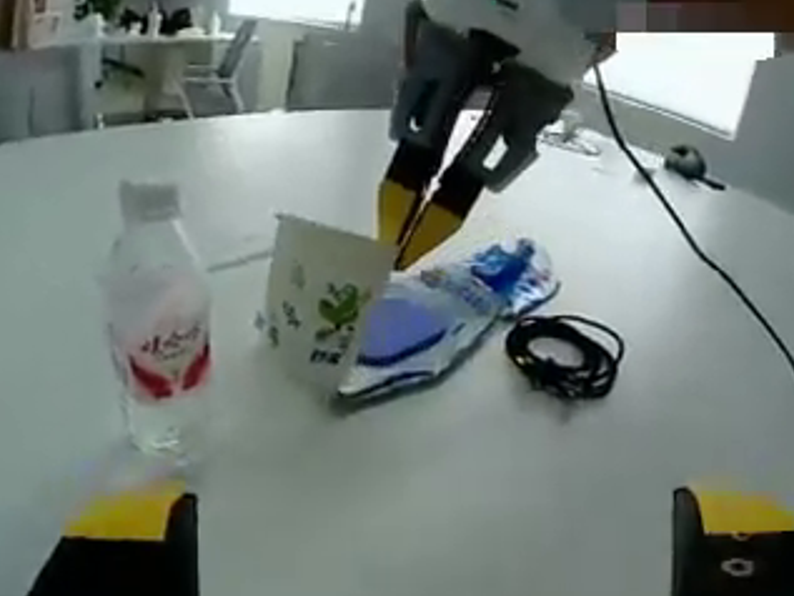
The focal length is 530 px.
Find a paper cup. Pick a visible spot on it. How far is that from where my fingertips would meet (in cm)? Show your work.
Where the fingertips would meet: pixel (424, 467), depth ≈ 12.4 cm
Paper cup: pixel (324, 304), depth ≈ 25.9 cm
Forward = object depth − fingertip depth = 25.9 − 12.4 = 13.5 cm
Right of the fingertips ≈ -5.3 cm
Down from the fingertips ≈ -3.1 cm
Straight-line distance = √(forward² + right² + down²) = √(13.5² + (-5.3)² + (-3.1)²) = 14.8 cm
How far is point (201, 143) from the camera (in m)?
0.862
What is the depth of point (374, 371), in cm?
39.7
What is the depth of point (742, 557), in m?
0.073
